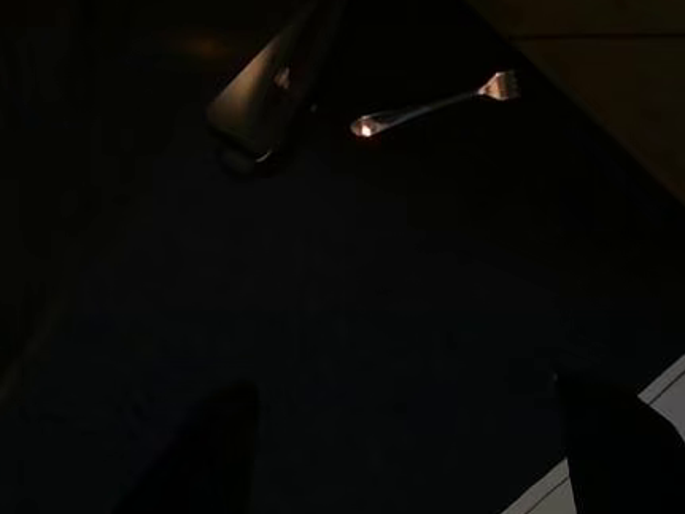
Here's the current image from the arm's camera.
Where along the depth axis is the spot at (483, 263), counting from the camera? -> About 61.6 cm
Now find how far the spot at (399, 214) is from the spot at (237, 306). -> About 18.1 cm
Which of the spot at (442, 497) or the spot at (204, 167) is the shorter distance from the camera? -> The spot at (204, 167)
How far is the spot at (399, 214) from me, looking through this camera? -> About 60.2 cm
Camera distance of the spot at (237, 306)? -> About 63.2 cm
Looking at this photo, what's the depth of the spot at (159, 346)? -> About 64.5 cm
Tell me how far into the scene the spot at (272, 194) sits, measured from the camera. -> About 59.7 cm
